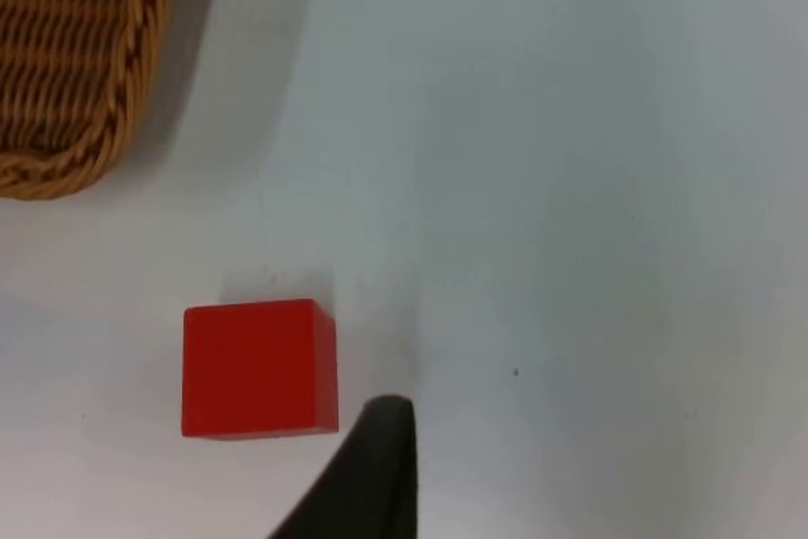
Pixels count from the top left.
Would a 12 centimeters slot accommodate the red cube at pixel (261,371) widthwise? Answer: Yes.
